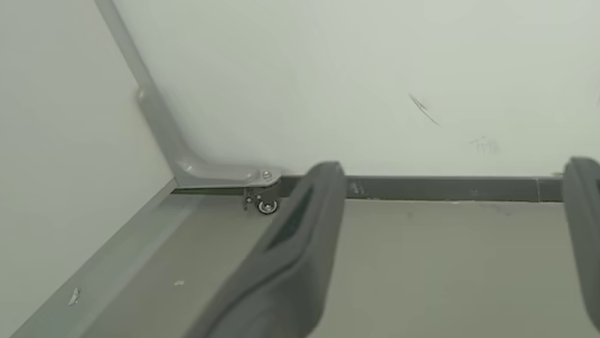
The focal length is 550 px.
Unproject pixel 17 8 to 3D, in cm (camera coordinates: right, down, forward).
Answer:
(-40.3, -23.4, 93.3)

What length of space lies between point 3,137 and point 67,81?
143mm

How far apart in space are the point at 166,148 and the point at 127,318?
33.1cm

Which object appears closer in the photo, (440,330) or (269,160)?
(440,330)

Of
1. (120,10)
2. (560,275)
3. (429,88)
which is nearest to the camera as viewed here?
(560,275)

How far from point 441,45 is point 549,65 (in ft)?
0.508

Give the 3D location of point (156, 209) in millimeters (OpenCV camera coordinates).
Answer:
(-258, 78, 1122)

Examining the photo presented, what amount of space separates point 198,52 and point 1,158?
330 mm

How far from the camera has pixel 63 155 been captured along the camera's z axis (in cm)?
97.6

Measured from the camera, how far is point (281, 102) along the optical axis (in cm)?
98.4

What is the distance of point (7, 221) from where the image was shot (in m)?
0.886

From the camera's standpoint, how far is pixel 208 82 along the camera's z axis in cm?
103.6

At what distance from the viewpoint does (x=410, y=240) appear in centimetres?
89.0

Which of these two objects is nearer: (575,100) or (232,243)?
(575,100)

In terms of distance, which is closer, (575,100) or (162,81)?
(575,100)

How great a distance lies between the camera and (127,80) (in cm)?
109.2

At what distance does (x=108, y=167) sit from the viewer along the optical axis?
41.00 inches

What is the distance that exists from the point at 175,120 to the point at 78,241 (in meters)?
0.284

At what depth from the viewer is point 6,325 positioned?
2.843 feet

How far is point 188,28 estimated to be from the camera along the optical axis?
98.6 cm

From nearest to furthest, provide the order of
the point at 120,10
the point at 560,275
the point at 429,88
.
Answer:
the point at 560,275
the point at 429,88
the point at 120,10

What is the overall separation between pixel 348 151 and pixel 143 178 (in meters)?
0.392

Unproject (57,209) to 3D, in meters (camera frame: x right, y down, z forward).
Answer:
(-0.363, 0.065, 0.955)
